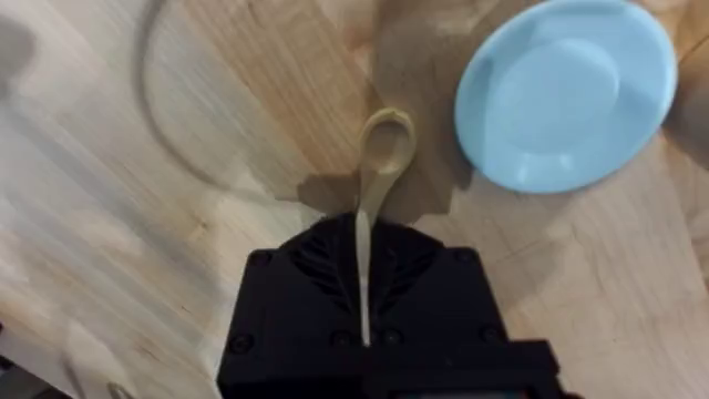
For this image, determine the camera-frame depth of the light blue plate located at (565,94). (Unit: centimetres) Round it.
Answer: around 16 cm
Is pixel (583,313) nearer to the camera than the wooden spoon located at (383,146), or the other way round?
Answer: the wooden spoon located at (383,146)
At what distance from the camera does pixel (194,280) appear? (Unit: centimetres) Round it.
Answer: around 25 cm
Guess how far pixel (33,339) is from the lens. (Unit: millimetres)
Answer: around 296 mm
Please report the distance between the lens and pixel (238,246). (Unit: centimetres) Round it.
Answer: around 23 cm
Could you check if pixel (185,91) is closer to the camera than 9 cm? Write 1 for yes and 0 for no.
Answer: 0
